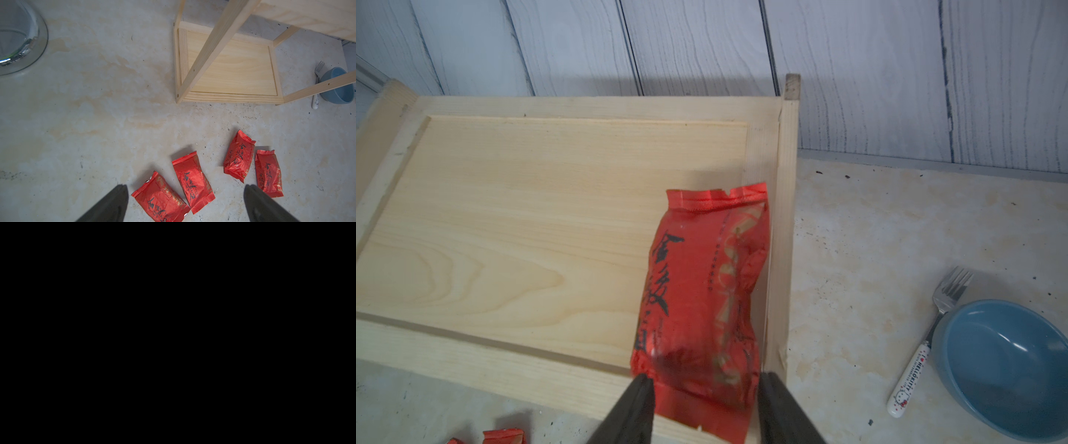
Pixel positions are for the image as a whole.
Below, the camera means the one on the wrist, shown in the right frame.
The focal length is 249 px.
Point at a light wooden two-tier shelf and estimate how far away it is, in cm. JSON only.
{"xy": [528, 231], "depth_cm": 16.4}
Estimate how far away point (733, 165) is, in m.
0.15
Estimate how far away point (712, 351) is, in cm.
8.9
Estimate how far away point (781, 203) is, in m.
0.12
